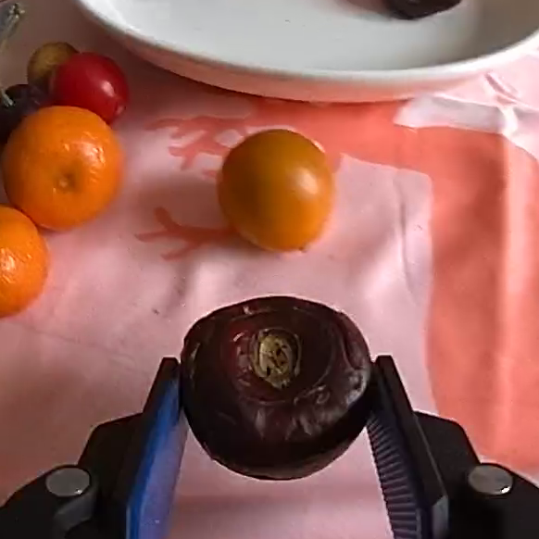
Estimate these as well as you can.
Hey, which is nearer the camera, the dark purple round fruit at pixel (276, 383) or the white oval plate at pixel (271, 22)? The dark purple round fruit is closest.
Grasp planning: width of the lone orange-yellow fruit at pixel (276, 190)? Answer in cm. I'd put it at 3.6 centimeters.
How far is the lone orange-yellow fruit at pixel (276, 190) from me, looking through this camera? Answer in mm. I'd estimate 166 millimeters.
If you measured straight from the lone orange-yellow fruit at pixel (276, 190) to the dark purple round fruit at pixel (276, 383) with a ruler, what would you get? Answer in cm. 7.1 centimeters
